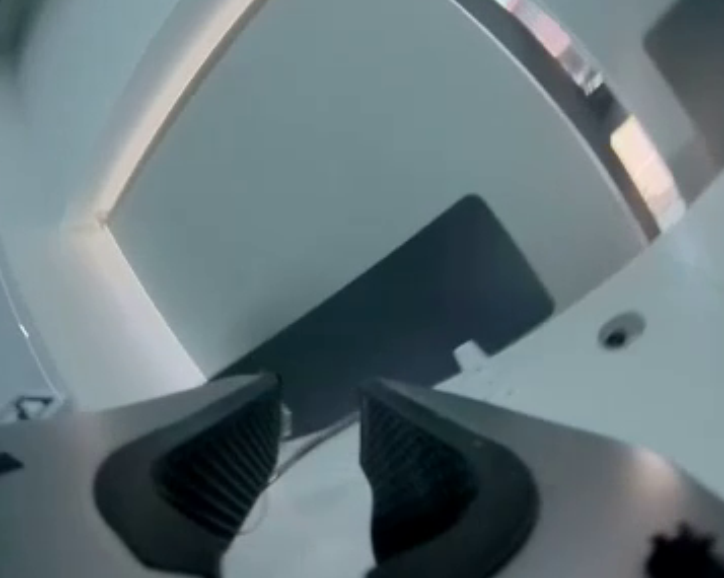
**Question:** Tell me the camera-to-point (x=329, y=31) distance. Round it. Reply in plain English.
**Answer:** About 56 cm from the camera.

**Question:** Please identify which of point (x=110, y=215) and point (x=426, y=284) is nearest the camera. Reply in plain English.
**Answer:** Closer: point (x=426, y=284)

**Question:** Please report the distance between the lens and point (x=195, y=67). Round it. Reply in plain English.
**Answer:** 66 cm from the camera.

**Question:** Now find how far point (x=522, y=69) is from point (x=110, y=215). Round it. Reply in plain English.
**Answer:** ~138 cm

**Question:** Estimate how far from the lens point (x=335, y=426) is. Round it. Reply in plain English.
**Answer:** Its depth is about 67 cm.

